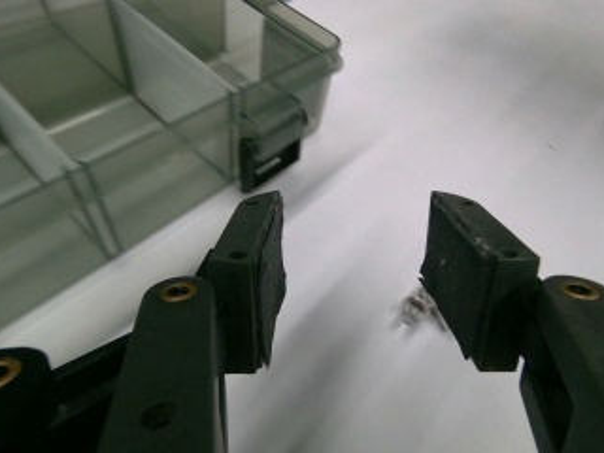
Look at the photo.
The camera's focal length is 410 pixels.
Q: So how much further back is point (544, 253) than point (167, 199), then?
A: 2.6 cm
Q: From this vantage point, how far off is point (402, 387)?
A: 12.0 cm
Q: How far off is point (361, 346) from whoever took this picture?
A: 12.6 cm
